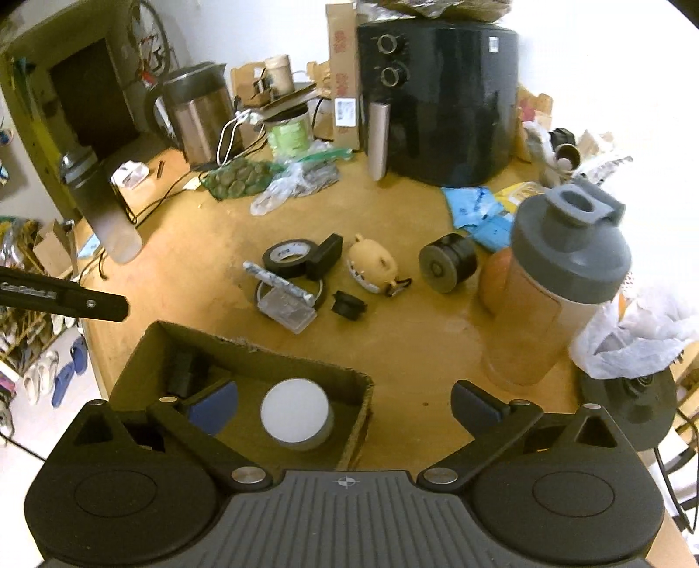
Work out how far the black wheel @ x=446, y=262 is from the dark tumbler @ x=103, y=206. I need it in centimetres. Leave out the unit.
53.7
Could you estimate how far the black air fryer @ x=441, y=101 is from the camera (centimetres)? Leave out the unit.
40.2
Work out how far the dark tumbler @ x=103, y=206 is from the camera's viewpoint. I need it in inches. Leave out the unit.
16.6
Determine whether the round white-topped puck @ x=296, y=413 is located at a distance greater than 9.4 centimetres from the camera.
yes
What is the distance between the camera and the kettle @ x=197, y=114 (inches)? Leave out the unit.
23.8
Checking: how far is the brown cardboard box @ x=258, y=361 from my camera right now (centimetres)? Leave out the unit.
28.3
